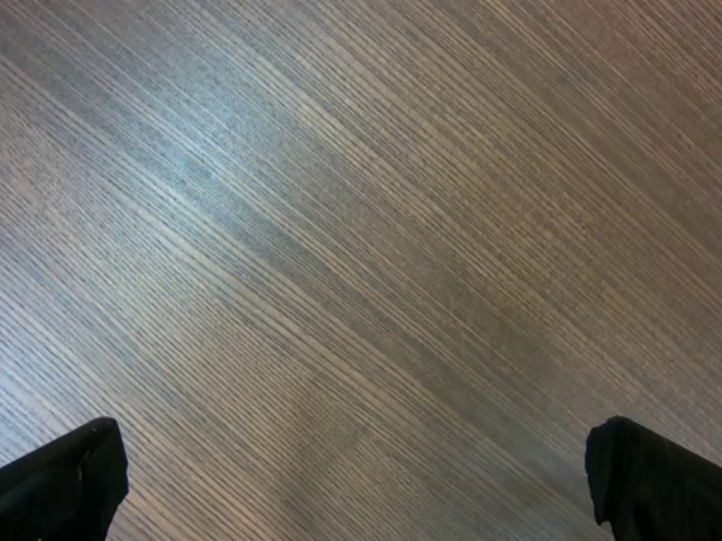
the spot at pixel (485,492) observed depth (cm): 23.2
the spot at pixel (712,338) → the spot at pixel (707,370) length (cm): 1.6
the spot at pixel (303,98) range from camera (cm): 22.9
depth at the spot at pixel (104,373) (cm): 22.0
